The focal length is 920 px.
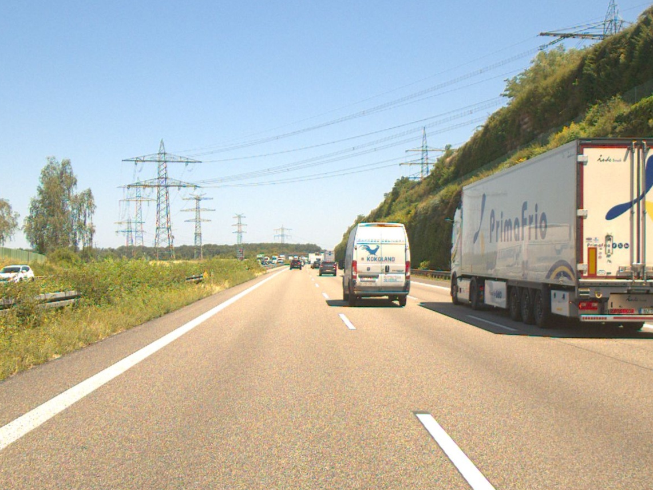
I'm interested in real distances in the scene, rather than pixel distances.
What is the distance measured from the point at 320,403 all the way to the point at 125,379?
308 cm

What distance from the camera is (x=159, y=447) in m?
7.56

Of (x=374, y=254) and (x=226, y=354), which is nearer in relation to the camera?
(x=226, y=354)

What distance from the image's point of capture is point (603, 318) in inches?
722

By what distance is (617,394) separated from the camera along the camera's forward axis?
10.9 m

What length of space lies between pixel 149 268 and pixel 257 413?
923 inches

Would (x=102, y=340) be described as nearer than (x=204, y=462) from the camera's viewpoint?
No

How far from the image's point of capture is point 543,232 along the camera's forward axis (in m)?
22.1

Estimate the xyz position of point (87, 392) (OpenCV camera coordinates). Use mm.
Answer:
(-2749, 1623, 10555)

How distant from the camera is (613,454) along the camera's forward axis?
7.38 m

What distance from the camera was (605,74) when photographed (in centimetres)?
6767

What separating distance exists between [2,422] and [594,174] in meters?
13.1

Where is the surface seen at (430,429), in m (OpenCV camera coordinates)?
(0.96, 1.61, 8.50)

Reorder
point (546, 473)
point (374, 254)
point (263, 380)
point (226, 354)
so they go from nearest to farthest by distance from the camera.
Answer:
point (546, 473) < point (263, 380) < point (226, 354) < point (374, 254)

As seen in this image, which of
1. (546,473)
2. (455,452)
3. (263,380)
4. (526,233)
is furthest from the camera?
(526,233)

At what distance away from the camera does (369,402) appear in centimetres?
1010

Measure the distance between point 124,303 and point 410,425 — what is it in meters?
15.8

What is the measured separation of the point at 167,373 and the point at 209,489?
6.51 m

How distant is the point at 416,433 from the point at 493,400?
92.1 inches

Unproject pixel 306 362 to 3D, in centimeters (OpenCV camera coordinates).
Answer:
(-30, 171, 1409)

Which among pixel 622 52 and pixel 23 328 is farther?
pixel 622 52

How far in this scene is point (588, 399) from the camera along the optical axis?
10.5m

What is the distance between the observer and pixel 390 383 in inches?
459
